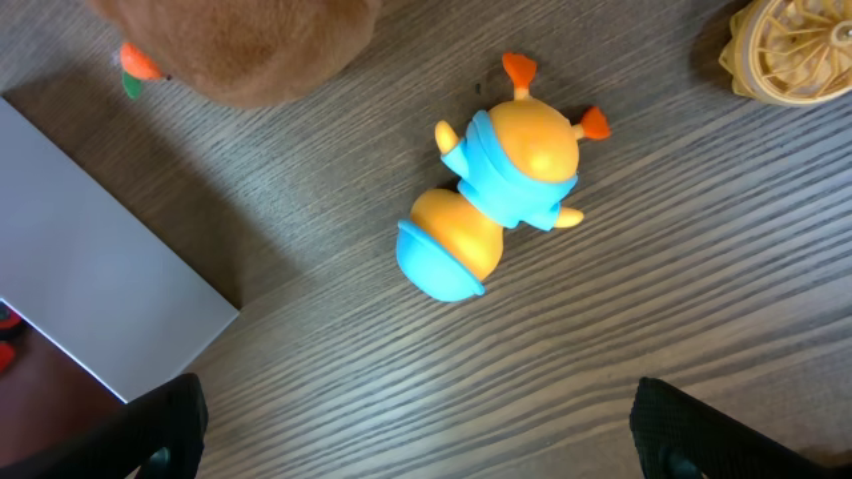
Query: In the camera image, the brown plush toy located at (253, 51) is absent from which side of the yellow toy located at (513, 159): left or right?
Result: right
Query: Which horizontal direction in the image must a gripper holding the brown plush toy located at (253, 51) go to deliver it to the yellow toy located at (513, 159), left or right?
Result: right
